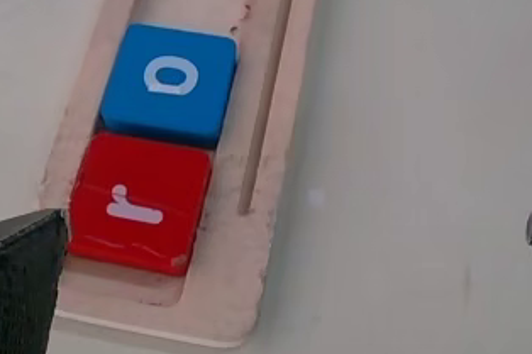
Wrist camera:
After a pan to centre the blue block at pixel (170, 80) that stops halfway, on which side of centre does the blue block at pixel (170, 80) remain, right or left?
left

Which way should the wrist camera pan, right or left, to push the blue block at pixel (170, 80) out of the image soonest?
right

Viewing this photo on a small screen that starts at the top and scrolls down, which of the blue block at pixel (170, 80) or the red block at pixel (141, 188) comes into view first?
the blue block

